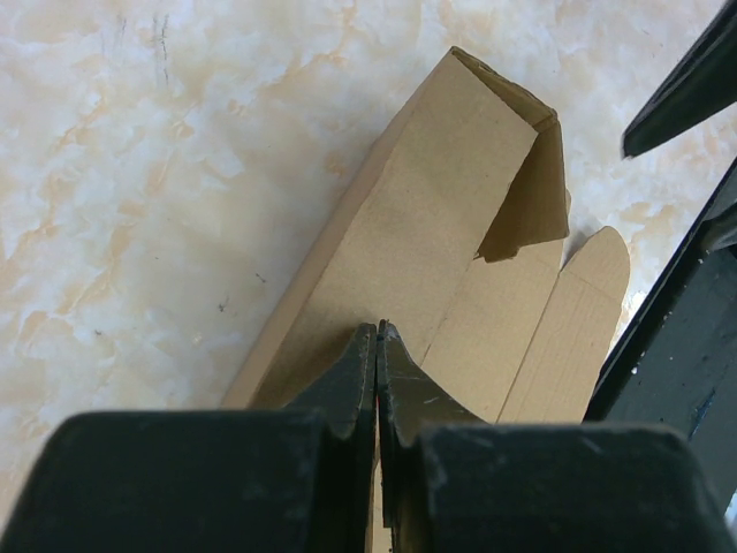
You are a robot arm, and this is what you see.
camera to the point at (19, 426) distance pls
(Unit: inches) 7.5
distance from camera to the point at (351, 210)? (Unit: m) 0.167
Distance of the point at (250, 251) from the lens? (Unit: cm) 22.6
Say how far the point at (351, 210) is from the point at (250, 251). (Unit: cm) 8.0
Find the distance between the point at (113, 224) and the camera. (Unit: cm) 20.7
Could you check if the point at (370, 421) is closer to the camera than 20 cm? yep
